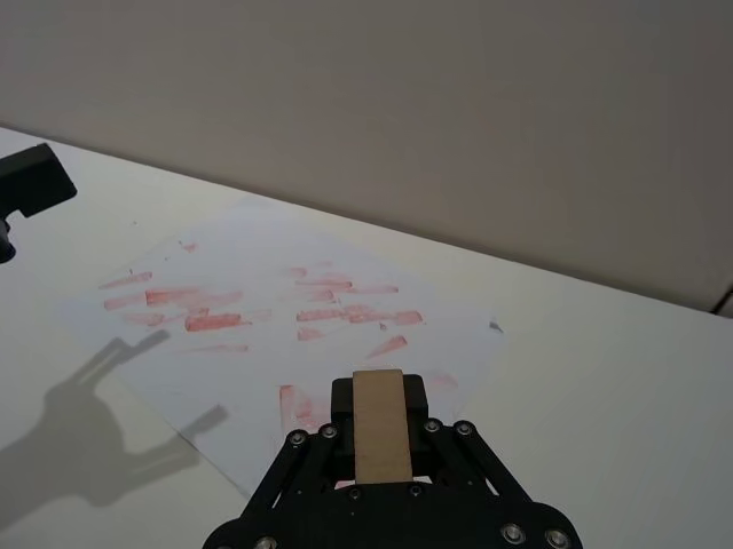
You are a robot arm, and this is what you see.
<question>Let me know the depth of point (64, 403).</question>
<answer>I'd estimate 29.5 centimeters.</answer>
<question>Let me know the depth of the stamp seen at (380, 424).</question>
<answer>I'd estimate 14.2 centimeters.</answer>
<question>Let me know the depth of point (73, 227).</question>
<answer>I'd estimate 42.6 centimeters.</answer>
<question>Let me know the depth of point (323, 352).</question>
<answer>I'd estimate 32.8 centimeters.</answer>
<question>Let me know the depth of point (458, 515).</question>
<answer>I'd estimate 10.2 centimeters.</answer>
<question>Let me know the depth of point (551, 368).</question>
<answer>I'd estimate 32.4 centimeters.</answer>
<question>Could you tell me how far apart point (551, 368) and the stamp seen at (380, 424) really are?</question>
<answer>My estimate is 22.4 centimeters.</answer>
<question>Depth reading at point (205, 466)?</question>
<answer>The depth is 26.7 centimeters.</answer>
